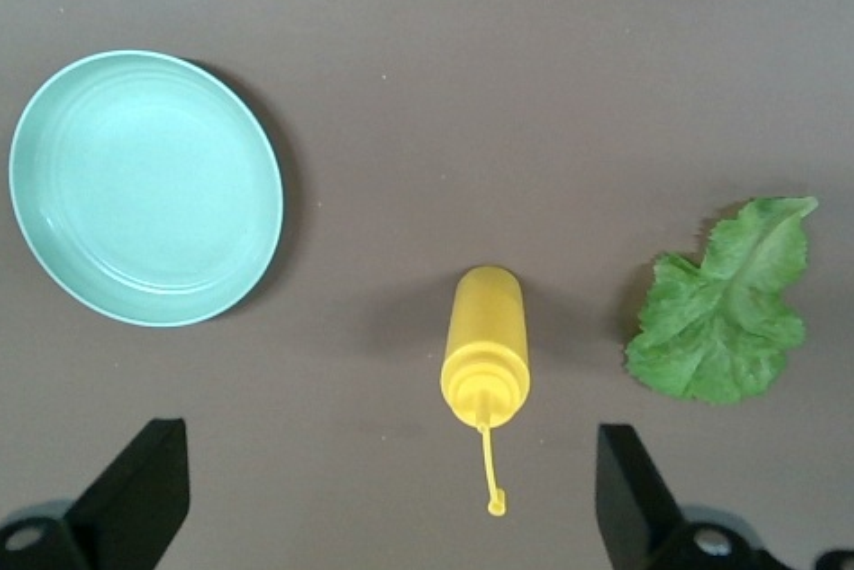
Prompt: width check, the mint green plate at (145, 172) vs 430mm: is it wider
Yes or no?
Response: no

Prompt: What distance separates the green lettuce leaf at (717, 327) from the camera? No need to be exact.
Response: 485mm

Prompt: depth check: the yellow squeeze bottle at (485, 379) vs the mint green plate at (145, 172), which is farther
Response: the mint green plate

